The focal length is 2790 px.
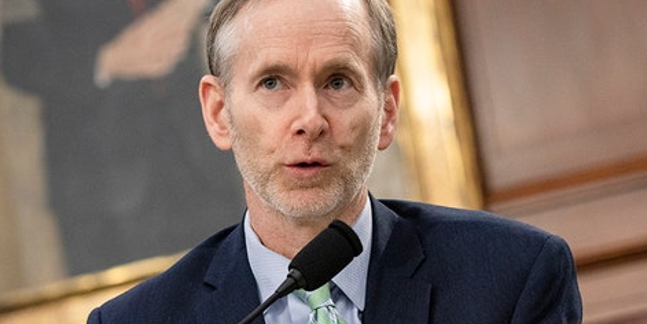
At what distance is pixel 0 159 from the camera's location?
946cm

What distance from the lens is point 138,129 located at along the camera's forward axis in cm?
928

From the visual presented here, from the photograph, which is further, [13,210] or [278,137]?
[13,210]

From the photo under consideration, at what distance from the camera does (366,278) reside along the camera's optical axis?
5.37 m

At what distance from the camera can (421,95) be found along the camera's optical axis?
869 cm

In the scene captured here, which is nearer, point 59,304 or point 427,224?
point 427,224

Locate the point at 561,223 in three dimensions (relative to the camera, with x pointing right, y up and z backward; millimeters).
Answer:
(726, -187, -8539)

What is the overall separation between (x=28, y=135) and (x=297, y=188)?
4.30m

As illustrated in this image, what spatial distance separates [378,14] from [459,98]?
3.09 meters

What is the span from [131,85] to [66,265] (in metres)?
0.64

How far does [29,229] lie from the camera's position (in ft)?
30.8

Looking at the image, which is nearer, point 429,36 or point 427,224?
point 427,224

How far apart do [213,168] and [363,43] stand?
3.76 m

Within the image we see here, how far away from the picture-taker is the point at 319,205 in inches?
206

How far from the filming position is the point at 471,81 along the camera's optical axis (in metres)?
8.76

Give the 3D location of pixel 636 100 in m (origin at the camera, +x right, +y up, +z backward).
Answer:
(0.95, 0.18, -8.45)

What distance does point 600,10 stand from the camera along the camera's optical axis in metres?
8.58

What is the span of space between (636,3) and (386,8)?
9.70ft

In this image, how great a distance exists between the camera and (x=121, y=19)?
30.6 ft

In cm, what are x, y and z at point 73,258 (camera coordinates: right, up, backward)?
(-83, -32, -929)

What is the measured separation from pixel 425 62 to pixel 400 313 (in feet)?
11.9
